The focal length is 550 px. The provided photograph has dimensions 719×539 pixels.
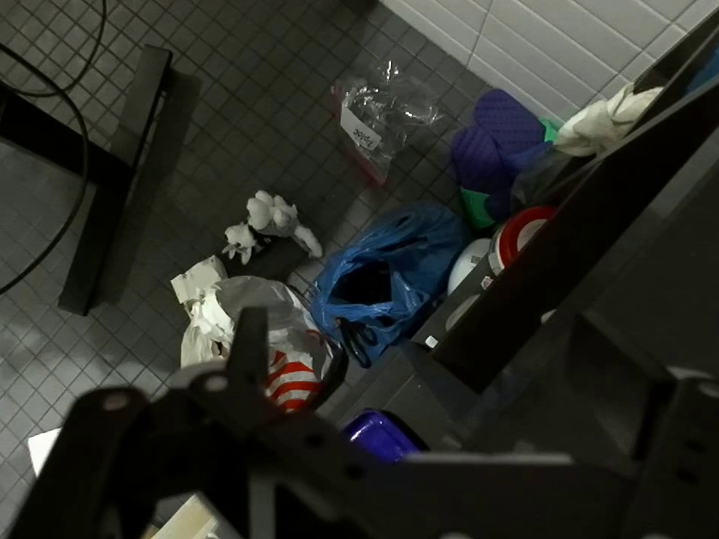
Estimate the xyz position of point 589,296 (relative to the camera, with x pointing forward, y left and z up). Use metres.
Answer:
(0.213, -0.086, -0.010)

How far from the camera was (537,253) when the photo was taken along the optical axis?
525 millimetres

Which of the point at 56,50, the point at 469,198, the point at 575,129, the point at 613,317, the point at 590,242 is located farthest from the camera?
the point at 56,50

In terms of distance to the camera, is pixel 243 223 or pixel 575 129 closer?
pixel 575 129

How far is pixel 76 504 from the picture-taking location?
0.08 m

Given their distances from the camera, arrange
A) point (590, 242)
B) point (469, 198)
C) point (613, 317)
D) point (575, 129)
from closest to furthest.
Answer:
point (613, 317) → point (590, 242) → point (575, 129) → point (469, 198)

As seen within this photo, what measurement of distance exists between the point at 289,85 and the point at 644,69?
0.69m

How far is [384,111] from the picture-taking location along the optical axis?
1.10m

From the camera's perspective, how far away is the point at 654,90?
2.361 feet

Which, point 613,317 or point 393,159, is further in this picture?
point 393,159

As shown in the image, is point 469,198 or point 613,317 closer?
point 613,317

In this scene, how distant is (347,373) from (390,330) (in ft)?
0.71

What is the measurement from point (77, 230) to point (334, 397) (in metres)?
0.67

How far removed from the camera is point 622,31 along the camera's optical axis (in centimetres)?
77.9

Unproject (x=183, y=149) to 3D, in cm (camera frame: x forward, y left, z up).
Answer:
(118.8, 39.0, 26.6)

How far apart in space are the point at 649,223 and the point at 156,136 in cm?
115.4

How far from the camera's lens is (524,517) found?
8.5 centimetres

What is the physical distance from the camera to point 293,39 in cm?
120.6

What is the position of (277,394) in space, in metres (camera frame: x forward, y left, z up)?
(0.985, 0.149, -0.227)

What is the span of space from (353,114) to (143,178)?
486mm

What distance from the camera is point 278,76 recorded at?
119.9 centimetres

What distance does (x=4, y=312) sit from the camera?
1.16m

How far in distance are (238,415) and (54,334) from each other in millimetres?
1237
